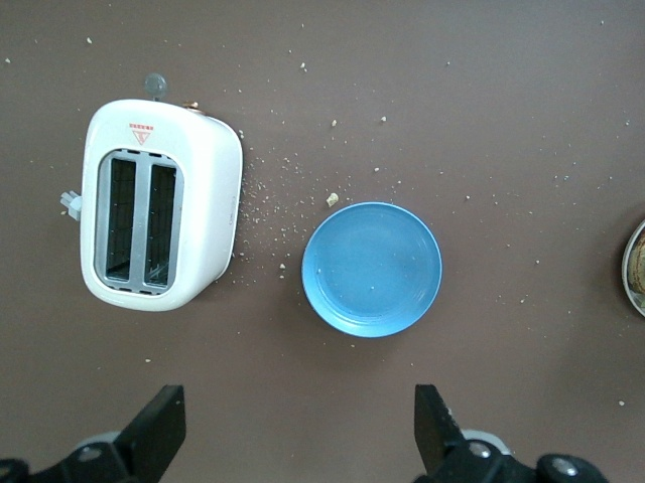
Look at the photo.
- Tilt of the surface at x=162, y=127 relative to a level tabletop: 4°
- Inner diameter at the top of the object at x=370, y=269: 185 mm
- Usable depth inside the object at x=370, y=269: 19 mm
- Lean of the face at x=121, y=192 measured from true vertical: 19°
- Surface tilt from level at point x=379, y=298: 3°
